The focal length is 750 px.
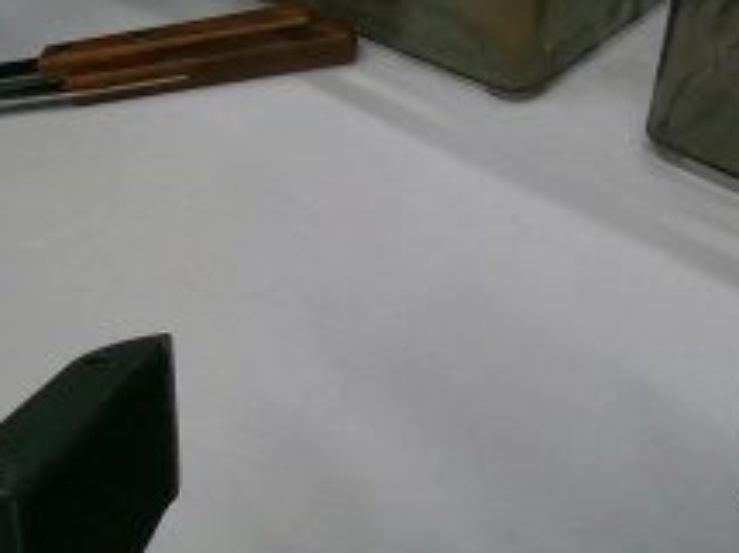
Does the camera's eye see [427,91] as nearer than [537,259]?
No

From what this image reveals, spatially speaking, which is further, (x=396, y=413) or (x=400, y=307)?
(x=400, y=307)

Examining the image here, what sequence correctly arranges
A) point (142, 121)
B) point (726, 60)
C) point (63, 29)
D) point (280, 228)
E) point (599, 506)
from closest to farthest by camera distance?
point (599, 506)
point (726, 60)
point (280, 228)
point (142, 121)
point (63, 29)

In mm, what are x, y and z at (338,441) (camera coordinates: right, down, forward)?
(-6, 34, 152)

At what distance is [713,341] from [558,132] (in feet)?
0.27

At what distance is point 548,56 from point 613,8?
33mm

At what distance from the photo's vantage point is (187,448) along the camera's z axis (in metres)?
0.16

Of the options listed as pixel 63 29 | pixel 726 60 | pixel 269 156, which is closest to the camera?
pixel 726 60

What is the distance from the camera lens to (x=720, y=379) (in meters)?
0.15

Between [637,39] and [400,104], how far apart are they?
0.08 meters

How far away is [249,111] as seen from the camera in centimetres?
24.3

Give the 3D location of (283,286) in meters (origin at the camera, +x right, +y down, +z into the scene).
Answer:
(-0.021, 0.003, 0.186)

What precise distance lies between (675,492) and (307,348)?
83mm

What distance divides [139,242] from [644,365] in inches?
5.23

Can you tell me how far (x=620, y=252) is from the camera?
7.09 inches

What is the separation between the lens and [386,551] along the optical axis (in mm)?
134

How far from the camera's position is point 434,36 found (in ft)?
0.78

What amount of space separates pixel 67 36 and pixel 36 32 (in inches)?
0.61

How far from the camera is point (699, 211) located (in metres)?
0.19

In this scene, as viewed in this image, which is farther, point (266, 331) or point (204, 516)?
point (266, 331)

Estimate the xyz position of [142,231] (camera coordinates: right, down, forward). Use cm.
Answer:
(-6.2, -1.2, 20.7)

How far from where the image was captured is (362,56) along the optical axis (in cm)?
25.8

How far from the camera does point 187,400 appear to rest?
0.541 ft
